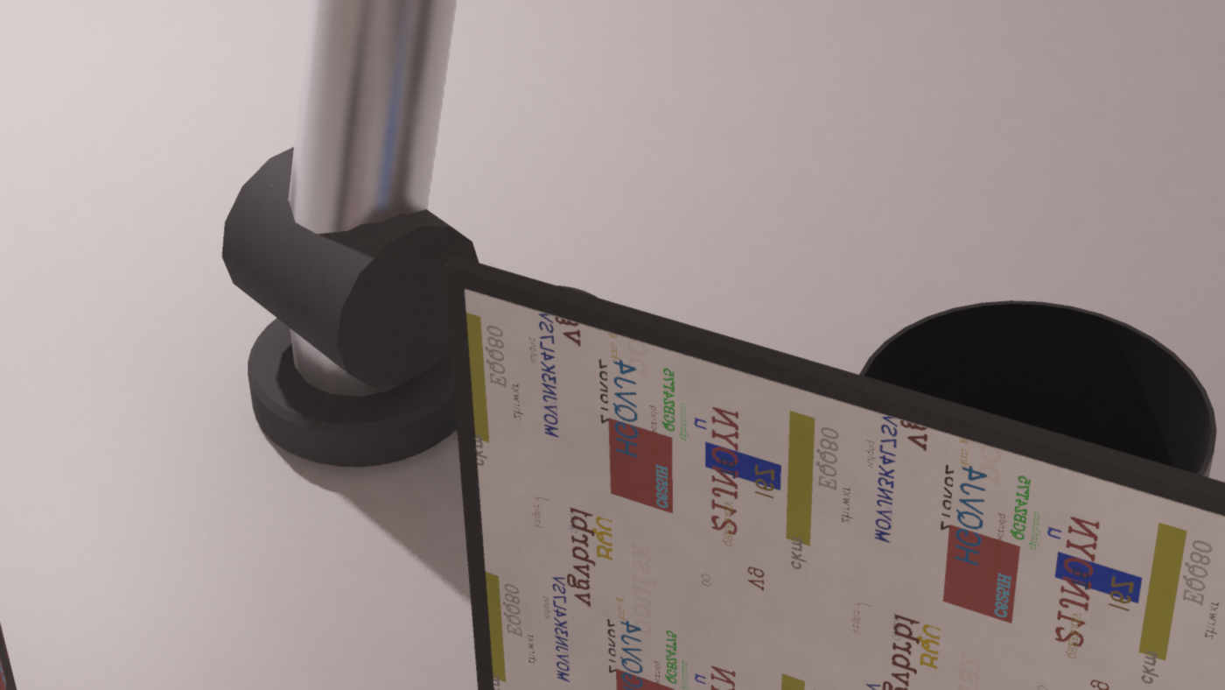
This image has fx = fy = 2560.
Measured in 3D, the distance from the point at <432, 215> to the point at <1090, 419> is 0.41 m.
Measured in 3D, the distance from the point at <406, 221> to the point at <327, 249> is 0.05 m.
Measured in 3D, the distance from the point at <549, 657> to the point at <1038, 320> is 0.49 m.
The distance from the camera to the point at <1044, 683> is 0.98 m.
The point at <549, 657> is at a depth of 1.11 m.
